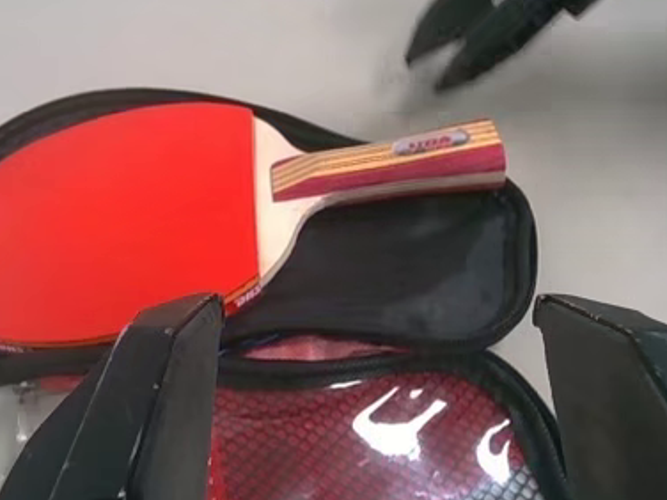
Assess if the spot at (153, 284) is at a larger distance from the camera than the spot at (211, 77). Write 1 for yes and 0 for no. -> 0
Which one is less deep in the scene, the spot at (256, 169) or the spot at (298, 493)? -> spot at (298, 493)
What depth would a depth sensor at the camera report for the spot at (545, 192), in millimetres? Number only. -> 304
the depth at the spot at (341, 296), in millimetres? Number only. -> 258
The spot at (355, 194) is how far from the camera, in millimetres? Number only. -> 292
